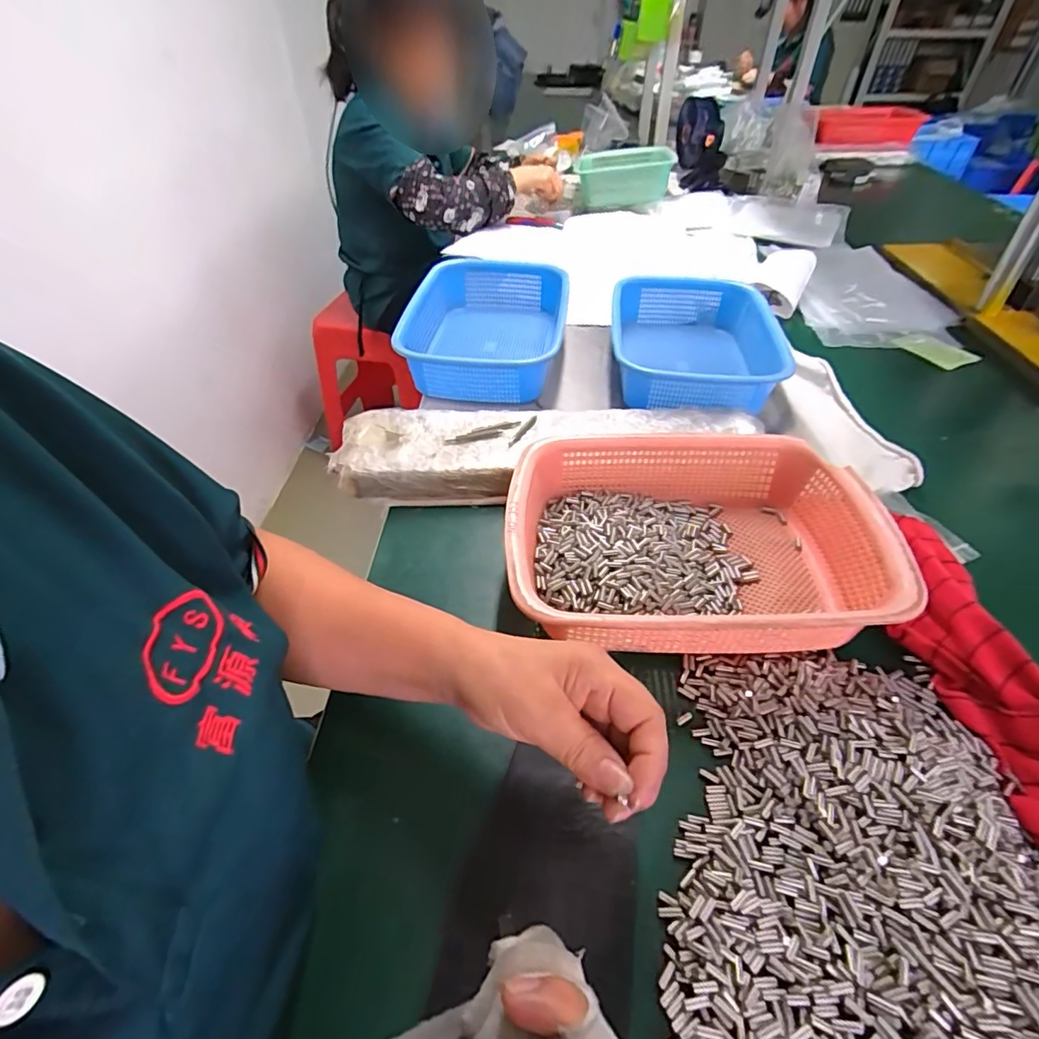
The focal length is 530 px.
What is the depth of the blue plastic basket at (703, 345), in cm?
70.4
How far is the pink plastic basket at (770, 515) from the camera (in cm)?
44.5
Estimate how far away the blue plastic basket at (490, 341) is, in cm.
72.6
